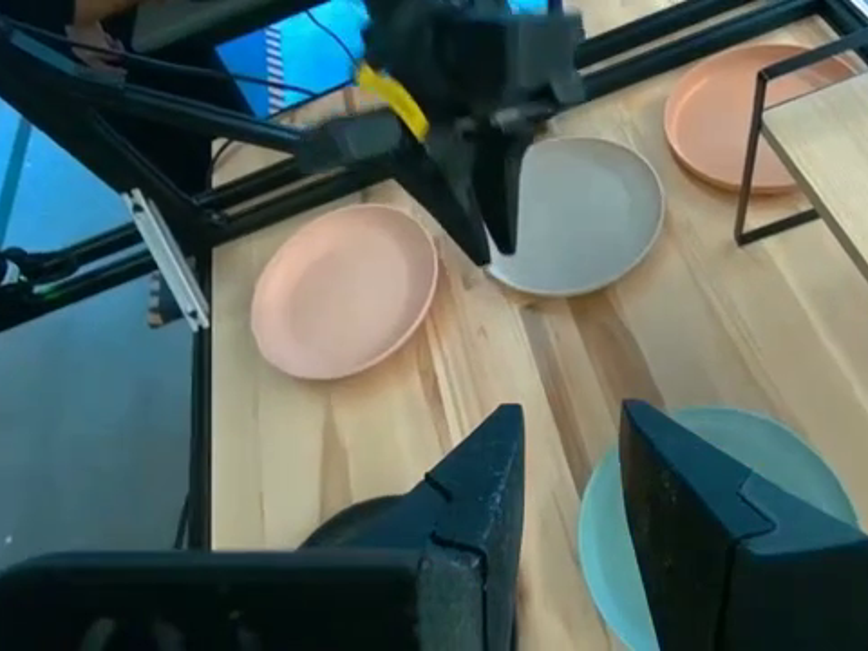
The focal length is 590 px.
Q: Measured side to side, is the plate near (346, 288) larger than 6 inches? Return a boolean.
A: True
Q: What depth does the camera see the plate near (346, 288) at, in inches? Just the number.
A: 23.6
